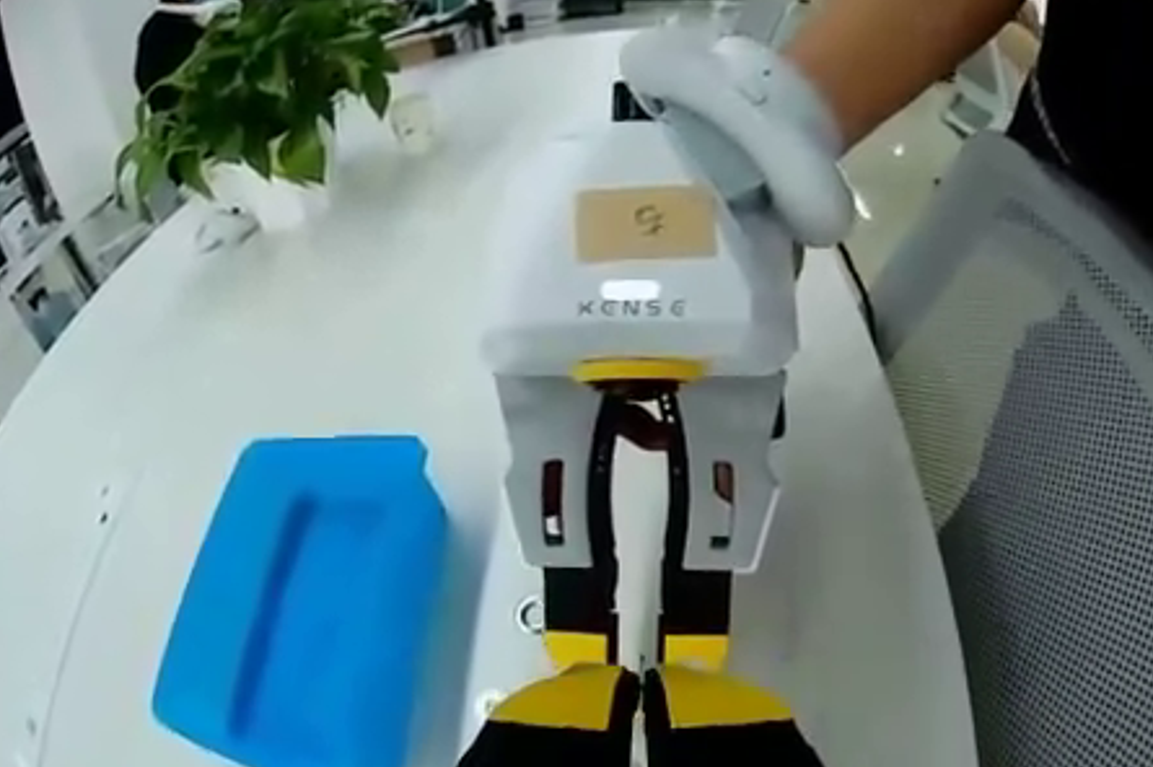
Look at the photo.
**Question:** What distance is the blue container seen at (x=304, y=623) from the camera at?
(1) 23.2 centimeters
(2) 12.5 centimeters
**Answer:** 1

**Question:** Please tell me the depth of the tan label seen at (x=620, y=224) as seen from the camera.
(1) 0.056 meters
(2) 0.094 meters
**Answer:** 2

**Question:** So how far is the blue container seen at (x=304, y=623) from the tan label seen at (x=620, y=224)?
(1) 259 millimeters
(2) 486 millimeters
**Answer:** 1

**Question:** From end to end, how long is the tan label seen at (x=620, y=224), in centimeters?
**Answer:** 2.5 centimeters

